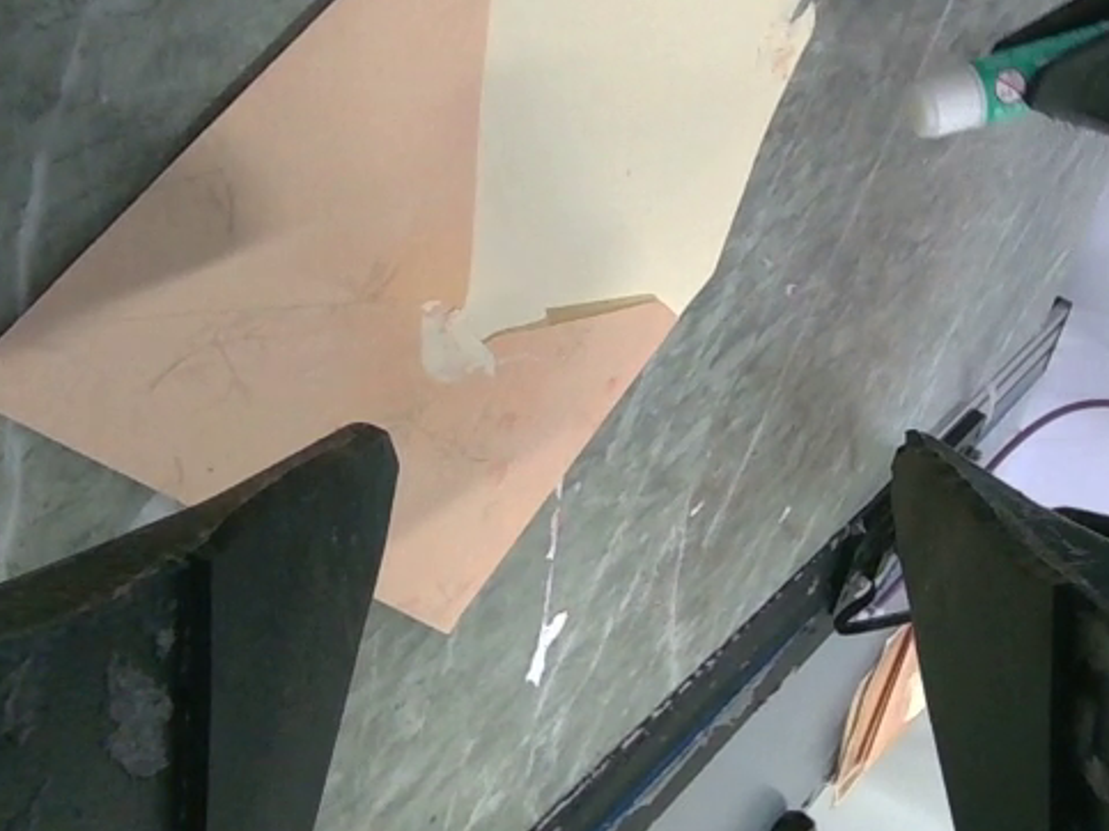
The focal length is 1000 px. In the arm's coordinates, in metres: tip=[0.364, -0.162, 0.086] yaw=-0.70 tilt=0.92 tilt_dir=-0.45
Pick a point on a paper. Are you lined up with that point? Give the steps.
Paper: at (414, 253)
Where the gripper would land if it went straight down: (332, 261)
Error right in the image ≈ 0.018 m
Error up in the image ≈ -0.008 m
Image right, in the arm's axes = (cos(yaw), sin(yaw)) = (cos(-0.70), sin(-0.70)) = (0.765, -0.644)
Image up, in the arm's axes = (-sin(yaw), cos(yaw)) = (0.644, 0.765)
Move = error right × image right + error up × image up = 0.018 × (0.765, -0.644) + (-0.008) × (0.644, 0.765) = (0.009, -0.018) m
New position = tip + move = (0.364, -0.162) + (0.009, -0.018) = (0.373, -0.180) m
Distance to move = √(0.009² + (-0.018)²) = 0.02012 m
Lined up (within 0.02 m)? 0.02012 ≥ 0.02, so no
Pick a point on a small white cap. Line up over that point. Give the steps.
Small white cap: at (949, 95)
Where the gripper would land if it went straight down: (332, 261)
Error right in the image ≈ 0.172 m
Error up in the image ≈ -0.018 m (as if seen from straight overhead; perspective puts the point's pixel above the landing spot)
Image right, in the arm's axes = (cos(yaw), sin(yaw)) = (cos(-0.70), sin(-0.70)) = (0.765, -0.644)
Image up, in the arm's axes = (-sin(yaw), cos(yaw)) = (0.644, 0.765)
Move = error right × image right + error up × image up = 0.172 × (0.765, -0.644) + (-0.018) × (0.644, 0.765) = (0.120, -0.125) m
New position = tip + move = (0.364, -0.162) + (0.120, -0.125) = (0.484, -0.287) m
Distance to move = √(0.120² + (-0.125)²) = 0.173 m
Lined up to begin with (within 0.02 m)? 0.173 ≥ 0.02, so no
